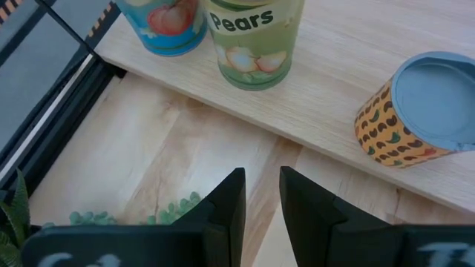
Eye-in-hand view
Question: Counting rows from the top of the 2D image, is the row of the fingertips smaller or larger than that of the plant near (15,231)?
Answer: smaller

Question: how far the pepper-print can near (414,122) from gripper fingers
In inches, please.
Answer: about 4.1 inches

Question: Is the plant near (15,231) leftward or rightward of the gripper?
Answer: left

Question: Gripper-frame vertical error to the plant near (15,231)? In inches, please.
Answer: down: 2.2 inches

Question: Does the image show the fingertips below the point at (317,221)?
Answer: no

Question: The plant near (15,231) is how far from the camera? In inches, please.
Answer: about 6.1 inches

